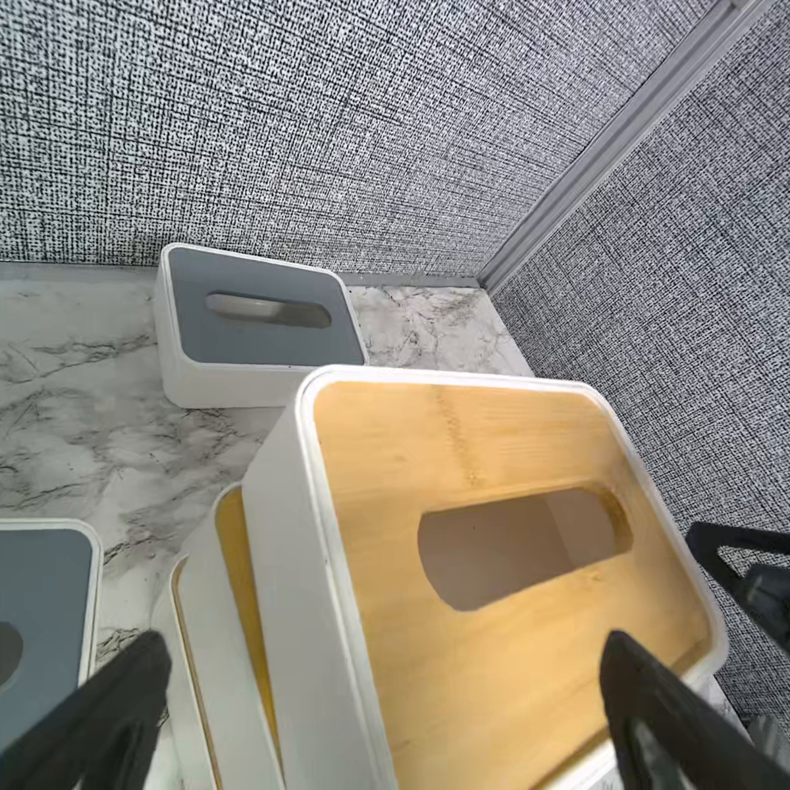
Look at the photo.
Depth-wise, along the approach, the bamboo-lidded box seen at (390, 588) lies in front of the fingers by 0.8 in.
